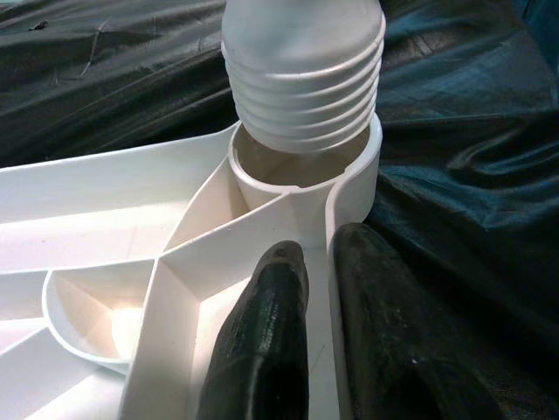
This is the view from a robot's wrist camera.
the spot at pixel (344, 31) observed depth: 8.8 cm
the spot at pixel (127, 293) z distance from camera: 14.4 cm
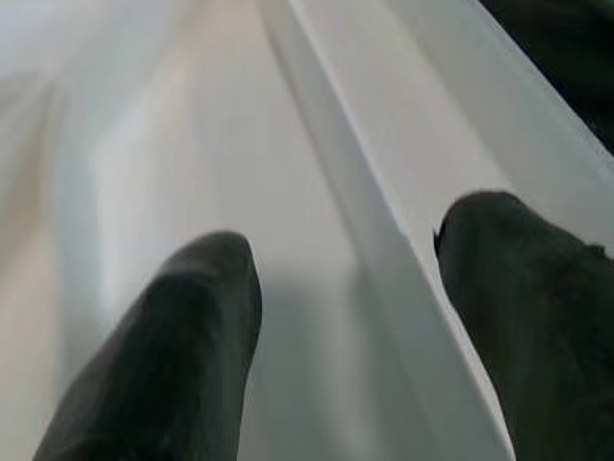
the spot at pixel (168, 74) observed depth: 20.2 cm
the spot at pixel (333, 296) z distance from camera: 14.7 cm
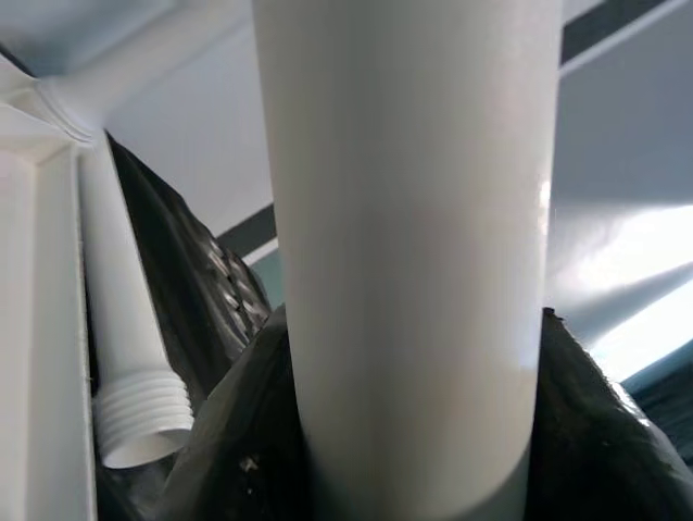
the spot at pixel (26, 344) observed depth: 20.0 cm
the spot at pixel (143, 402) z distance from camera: 22.9 cm
